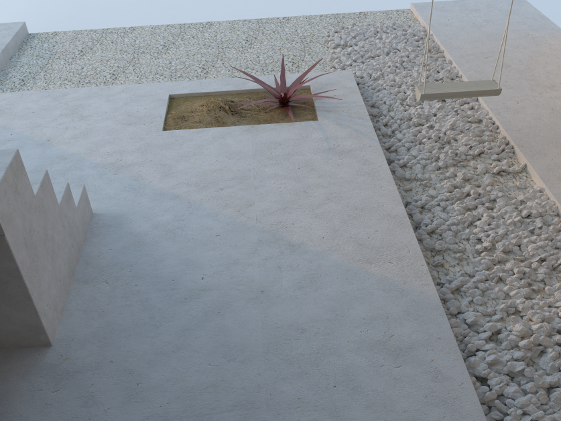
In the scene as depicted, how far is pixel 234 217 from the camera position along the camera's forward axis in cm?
307

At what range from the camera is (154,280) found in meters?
2.70

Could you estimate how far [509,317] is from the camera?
258 centimetres

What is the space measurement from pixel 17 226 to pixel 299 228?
134cm

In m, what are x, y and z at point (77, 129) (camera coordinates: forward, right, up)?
(3.94, -1.34, 0.53)

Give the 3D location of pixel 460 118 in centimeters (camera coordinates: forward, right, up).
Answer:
(401, 119, 61)

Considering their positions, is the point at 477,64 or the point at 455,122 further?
the point at 477,64

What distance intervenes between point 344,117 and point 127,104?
5.02 ft

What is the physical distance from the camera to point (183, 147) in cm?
369

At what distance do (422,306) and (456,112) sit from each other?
6.73 feet

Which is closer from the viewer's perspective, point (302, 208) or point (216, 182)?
point (302, 208)

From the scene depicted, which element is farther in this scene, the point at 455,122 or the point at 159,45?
the point at 159,45

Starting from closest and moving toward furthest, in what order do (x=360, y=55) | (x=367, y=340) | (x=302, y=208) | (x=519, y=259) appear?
(x=367, y=340), (x=519, y=259), (x=302, y=208), (x=360, y=55)

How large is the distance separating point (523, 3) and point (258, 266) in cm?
445

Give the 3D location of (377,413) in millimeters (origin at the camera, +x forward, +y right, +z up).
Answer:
(2078, 349, -726)

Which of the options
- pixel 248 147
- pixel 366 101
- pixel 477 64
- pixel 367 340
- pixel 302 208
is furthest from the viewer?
pixel 477 64

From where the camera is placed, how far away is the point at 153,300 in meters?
2.59

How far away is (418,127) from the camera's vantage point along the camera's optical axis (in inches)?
155

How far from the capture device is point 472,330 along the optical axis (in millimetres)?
2529

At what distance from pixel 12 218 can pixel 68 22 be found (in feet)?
22.0

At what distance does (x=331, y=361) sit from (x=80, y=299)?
45.7 inches

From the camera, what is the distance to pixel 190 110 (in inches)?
160

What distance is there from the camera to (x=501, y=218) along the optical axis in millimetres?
3121
